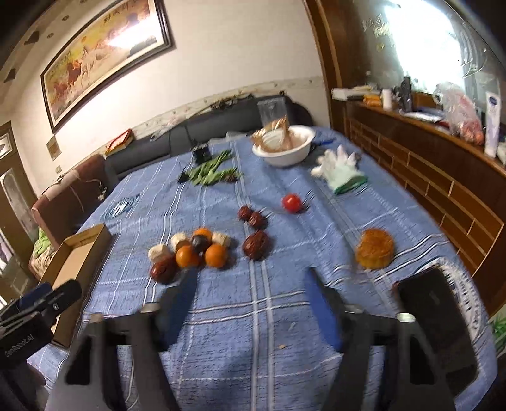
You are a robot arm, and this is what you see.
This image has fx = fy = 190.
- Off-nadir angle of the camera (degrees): 57
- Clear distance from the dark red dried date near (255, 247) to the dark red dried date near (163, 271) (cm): 10
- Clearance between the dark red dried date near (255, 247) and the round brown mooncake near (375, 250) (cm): 11
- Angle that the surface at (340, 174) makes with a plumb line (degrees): 66
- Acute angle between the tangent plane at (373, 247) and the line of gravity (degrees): 77
